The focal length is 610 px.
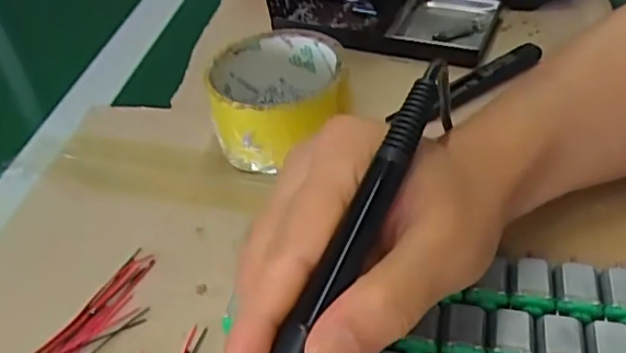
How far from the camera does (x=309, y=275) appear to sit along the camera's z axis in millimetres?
201

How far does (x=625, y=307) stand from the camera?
0.849 ft

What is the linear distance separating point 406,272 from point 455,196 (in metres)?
0.043

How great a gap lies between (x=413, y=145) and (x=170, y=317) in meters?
0.159

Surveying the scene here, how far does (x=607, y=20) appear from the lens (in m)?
0.324

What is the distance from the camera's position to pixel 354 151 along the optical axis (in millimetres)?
215

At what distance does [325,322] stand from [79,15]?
95.4cm

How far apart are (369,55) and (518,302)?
233 millimetres

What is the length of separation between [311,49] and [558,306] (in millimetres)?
213

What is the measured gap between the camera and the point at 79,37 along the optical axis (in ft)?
3.422

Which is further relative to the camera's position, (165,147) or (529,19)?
(529,19)

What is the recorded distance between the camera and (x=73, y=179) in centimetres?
38.0

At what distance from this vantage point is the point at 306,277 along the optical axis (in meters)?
0.200

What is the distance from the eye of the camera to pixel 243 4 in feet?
2.015

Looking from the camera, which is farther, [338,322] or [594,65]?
[594,65]

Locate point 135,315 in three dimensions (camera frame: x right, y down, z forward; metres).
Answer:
(-0.087, 0.067, 0.298)

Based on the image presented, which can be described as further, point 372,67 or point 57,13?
point 57,13

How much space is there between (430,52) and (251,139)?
0.509ft

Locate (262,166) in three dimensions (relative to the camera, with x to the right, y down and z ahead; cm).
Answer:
(-3.0, -0.6, 36.0)

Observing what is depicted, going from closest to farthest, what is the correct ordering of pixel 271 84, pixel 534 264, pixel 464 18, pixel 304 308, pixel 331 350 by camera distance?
pixel 331 350, pixel 304 308, pixel 534 264, pixel 271 84, pixel 464 18

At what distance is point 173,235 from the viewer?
33.9 cm

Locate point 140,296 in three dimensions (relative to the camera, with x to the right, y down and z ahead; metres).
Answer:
(-0.086, 0.060, 0.305)

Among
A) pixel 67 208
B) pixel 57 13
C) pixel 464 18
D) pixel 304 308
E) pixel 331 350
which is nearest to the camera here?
pixel 331 350
